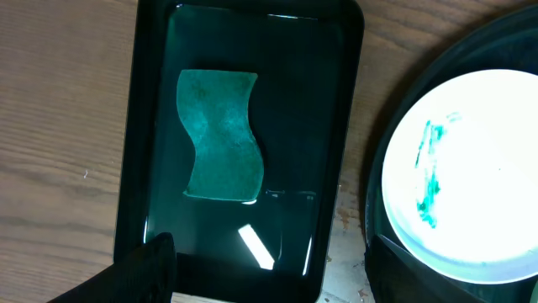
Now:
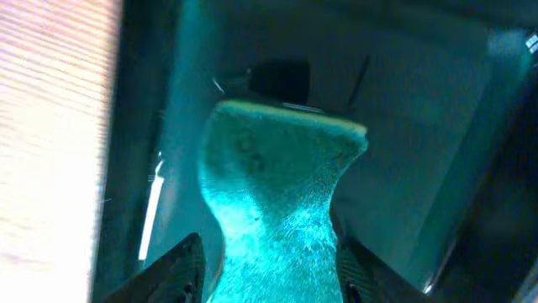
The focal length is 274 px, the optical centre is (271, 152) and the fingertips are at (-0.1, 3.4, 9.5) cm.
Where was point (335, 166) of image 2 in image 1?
[240, 90]
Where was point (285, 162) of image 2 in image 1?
[215, 91]
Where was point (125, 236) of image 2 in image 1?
[142, 150]
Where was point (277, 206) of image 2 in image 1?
[214, 114]
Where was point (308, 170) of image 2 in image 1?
[228, 94]
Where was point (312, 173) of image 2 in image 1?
[230, 96]
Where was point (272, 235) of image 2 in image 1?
[215, 133]
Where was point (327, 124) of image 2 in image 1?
[233, 72]
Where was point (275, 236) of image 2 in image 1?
[217, 134]
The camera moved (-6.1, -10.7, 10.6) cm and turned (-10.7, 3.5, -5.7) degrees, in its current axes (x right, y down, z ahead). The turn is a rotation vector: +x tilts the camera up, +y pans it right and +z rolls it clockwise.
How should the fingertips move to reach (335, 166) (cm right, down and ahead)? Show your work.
Same point in image 1: (240, 90)
Lens distortion: small
Corrected for the turn = (240, 90) rotated by (10.7, -3.5, 5.7) degrees = (230, 28)
Shift in y = 28 - 166 = -138 px
Pixels from centre = 28 - 152 = -124 px
Depth = (focal length * move down - pixels from centre * move ahead) / shift = (274 * (-10.7) - (-124) * 10.6) / (-138) = (-2931.8 - (-1314.4)) / (-138) = -1617.4 / (-138) = 11.7 cm
Right of the camera = (x - centre x) * depth / focal length = (335 - 271) * 11.7 / 274 = 2.7 cm
Down from the camera = (y - centre y) * depth / focal length = (166 - 152) * 11.7 / 274 = 0.6 cm
Offset = (right, down, depth) - fingertips = (2.7, 0.6, 11.7) - (-0.1, 3.4, 9.5) = (2.8, -2.8, 2.2) cm
Between the fingers? no
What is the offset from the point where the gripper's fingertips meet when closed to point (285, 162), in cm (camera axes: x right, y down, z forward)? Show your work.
Same point in image 1: (215, 91)
Lens distortion: small
Corrected for the turn = (215, 91) rotated by (10.7, -3.5, 5.7) degrees = (203, 26)
Shift in y = 26 - 162 = -136 px
Pixels from centre = 26 - 152 = -126 px
Depth = (focal length * move down - pixels from centre * move ahead) / shift = (274 * (-10.7) - (-126) * 10.6) / (-136) = (-2931.8 - (-1335.6)) / (-136) = -1596.2 / (-136) = 11.7 cm
Right of the camera = (x - centre x) * depth / focal length = (285 - 271) * 11.7 / 274 = 0.6 cm
Down from the camera = (y - centre y) * depth / focal length = (162 - 152) * 11.7 / 274 = 0.4 cm
Offset = (right, down, depth) - fingertips = (0.6, 0.4, 11.7) - (-0.1, 3.4, 9.5) = (0.7, -3.0, 2.2) cm
Between the fingers? no
